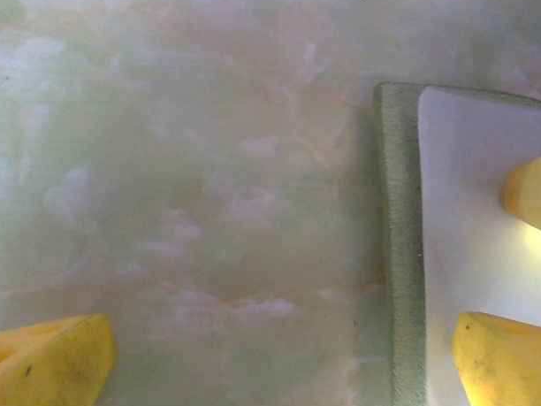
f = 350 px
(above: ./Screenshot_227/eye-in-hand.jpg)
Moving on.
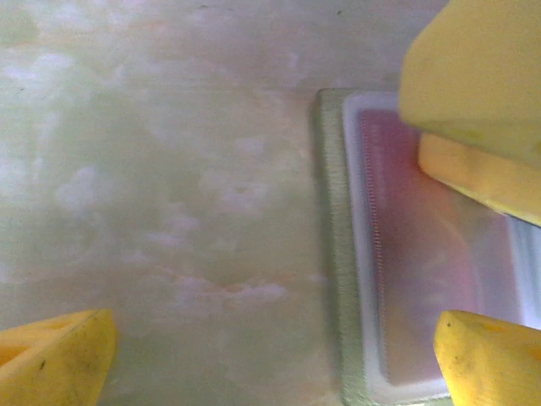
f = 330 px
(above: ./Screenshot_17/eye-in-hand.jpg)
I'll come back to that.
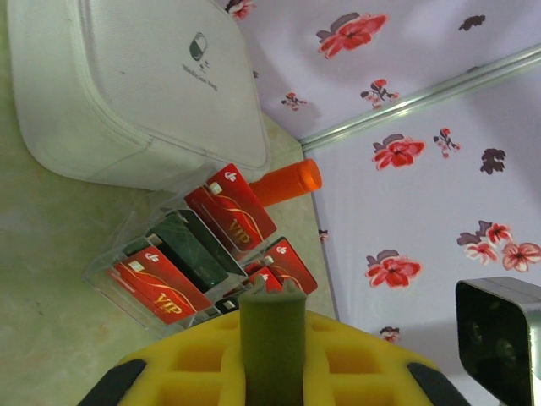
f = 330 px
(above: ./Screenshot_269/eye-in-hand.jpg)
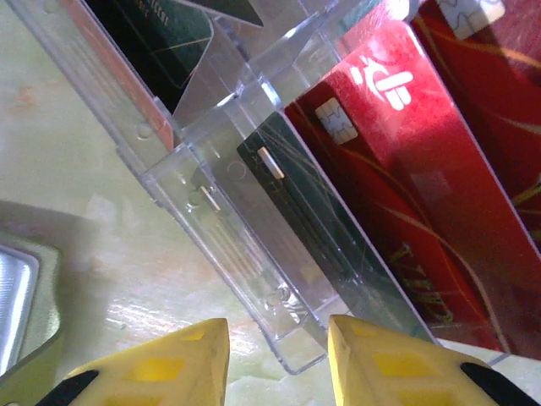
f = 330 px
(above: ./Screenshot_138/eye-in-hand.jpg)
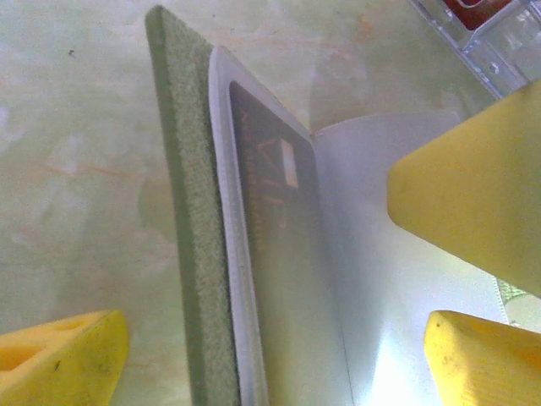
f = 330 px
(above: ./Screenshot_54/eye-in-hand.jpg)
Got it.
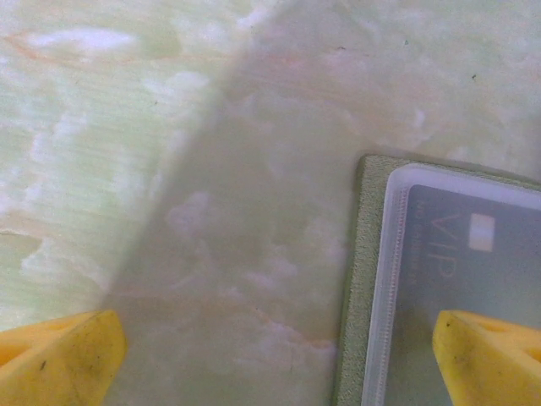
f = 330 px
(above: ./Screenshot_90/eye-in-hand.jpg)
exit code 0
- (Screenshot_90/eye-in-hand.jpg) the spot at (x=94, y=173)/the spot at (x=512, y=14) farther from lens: The spot at (x=512, y=14).
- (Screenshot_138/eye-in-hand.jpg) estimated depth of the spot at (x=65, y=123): 14 cm.
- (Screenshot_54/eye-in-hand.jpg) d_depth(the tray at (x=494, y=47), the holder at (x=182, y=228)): 11 cm.
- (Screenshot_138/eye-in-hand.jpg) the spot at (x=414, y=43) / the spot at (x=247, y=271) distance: 12 cm.
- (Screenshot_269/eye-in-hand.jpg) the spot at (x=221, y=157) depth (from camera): 33 cm.
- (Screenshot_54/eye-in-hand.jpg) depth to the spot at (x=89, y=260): 10 cm.
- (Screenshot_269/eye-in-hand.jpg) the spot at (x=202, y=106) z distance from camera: 33 cm.
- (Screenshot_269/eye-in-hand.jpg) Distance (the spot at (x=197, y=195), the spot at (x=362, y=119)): 63 cm.
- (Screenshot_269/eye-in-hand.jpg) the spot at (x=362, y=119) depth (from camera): 82 cm.
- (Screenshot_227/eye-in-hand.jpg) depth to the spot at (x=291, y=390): 10 cm.
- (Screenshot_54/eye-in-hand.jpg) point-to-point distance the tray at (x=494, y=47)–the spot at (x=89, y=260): 21 cm.
